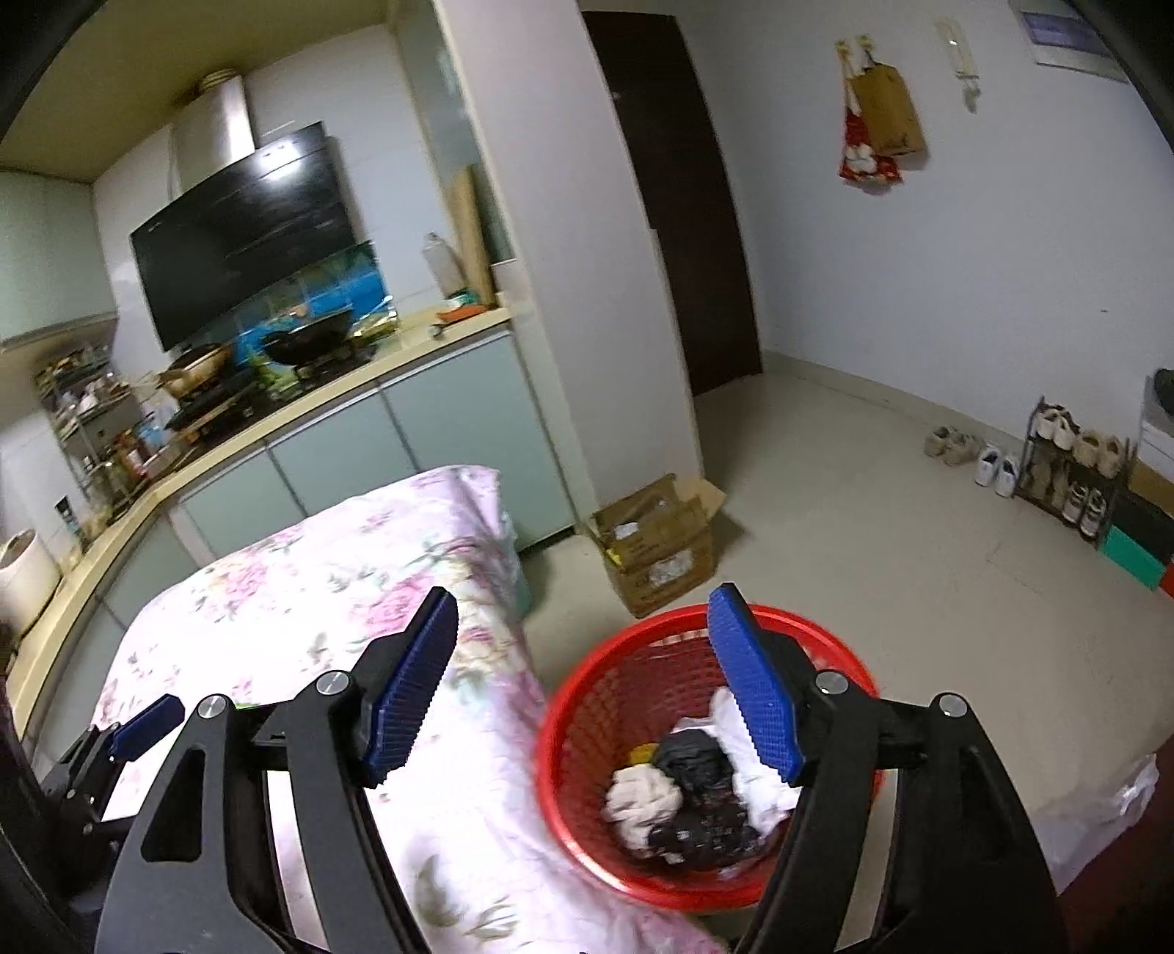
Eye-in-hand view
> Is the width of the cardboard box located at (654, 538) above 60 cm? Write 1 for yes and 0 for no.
0
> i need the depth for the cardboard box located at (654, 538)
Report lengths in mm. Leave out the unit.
1054
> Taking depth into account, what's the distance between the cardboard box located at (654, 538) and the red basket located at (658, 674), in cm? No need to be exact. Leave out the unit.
75
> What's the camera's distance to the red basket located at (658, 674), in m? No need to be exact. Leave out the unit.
0.31
